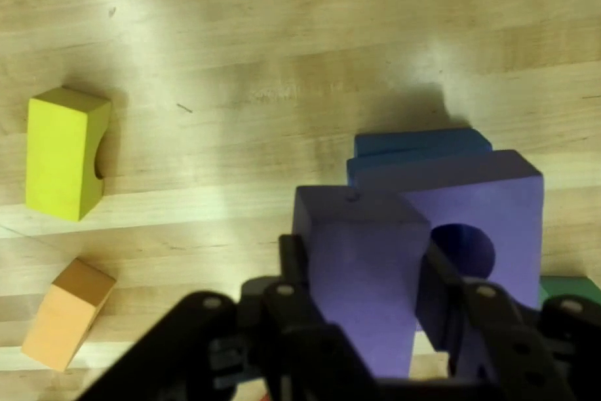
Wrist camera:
With respect to the orange block seen at [61, 321], the purple block seen at [366, 287] is positioned to the right in the frame.
Toward the yellow block seen at [57, 155], the purple block seen at [366, 287] must move in the image in this vertical direction: up.
Pushing the yellow block seen at [57, 155] to the holed block seen at [513, 222] moves it, in depth from the camera, closer
